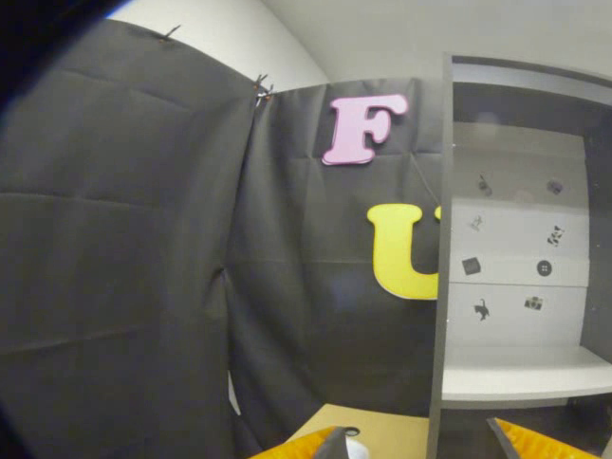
Say the depth of the point at x=307, y=57. (in cm) Number only.
Answer:
199.5
Please tell me the depth of the cabinet @ x=524, y=271 as seen from the camera. (in cm) Number only.
Answer:
55.6
How far is the point at x=220, y=326 from where the picture was taken? (in cm) Number only.
Answer:
98.6
Depth of the point at x=476, y=410 from the viewer? (in cm) Number only.
Answer:
53.6
